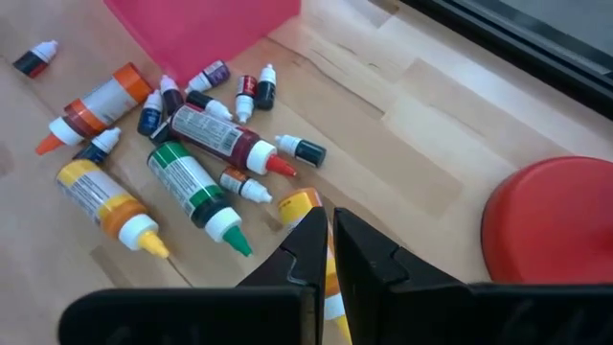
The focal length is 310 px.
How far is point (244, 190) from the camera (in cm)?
26.8
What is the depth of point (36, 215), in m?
0.289
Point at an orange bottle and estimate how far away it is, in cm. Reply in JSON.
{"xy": [94, 110], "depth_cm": 29.0}
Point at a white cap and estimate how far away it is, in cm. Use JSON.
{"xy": [262, 149], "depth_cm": 26.6}
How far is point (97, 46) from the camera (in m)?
0.359
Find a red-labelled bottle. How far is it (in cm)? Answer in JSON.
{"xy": [217, 135], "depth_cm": 27.0}
